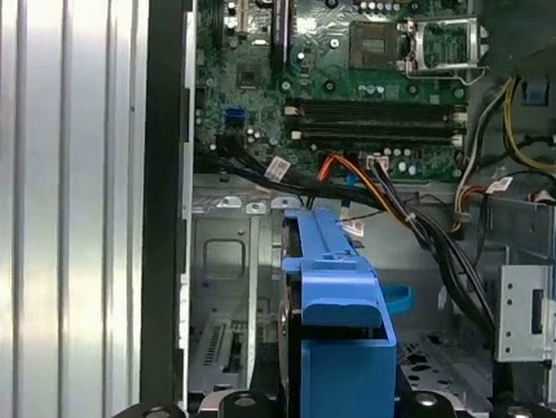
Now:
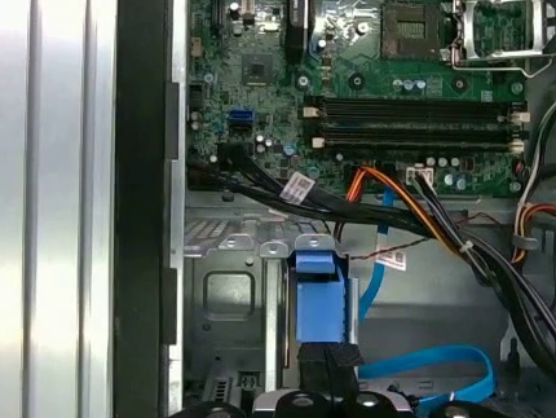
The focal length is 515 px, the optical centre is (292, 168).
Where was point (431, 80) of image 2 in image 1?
[389, 86]
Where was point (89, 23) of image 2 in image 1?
[110, 36]
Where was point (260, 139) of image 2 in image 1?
[250, 131]
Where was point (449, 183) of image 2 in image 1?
[403, 169]
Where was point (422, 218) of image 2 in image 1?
[376, 194]
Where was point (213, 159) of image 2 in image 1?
[213, 147]
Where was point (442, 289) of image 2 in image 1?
[396, 256]
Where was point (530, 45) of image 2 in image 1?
[468, 59]
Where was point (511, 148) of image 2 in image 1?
[452, 141]
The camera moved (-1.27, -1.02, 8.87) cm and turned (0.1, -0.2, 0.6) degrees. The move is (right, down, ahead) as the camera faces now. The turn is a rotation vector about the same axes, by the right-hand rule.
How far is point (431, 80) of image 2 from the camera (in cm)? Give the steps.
Same point in image 1: (389, 86)
Lens distortion: small
Without the rotation = (389, 86) rotated by (-0.1, 0.2, -0.6) degrees = (390, 86)
Parallax in x = 390 - 431 = -41 px
Pixels from centre = 390 - 292 = 98 px
Depth = (focal length * move right - pixels from centre * move ahead) / parallax = (515 * (-1.27) - 98 * 8.87) / (-41) = (-654.05 - 869.26) / (-41) = -1523.31 / (-41) = 37.2 cm
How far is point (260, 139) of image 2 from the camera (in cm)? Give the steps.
Same point in image 1: (250, 131)
Lens distortion: small
Without the rotation = (250, 131) rotated by (-0.1, 0.2, -0.6) degrees = (251, 132)
Parallax in x = 251 - 260 = -9 px, too small to triangulate
Depth by eye: about 35.7 cm
